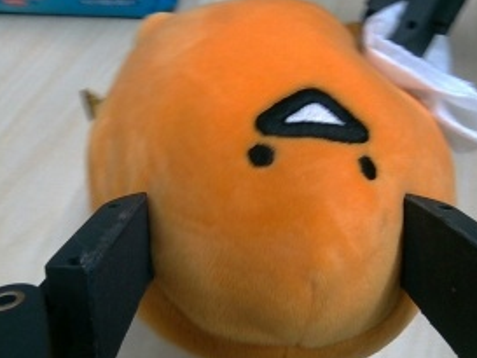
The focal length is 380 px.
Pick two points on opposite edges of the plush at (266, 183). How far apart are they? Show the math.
True size ≈ 8.4 cm
Edge pixels: (94, 126), (400, 229)
Apparent size = √((400 - 94)² + (229 - 126)²) = 323 px
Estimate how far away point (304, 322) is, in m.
0.084
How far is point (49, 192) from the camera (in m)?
0.188
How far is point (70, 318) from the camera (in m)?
0.065
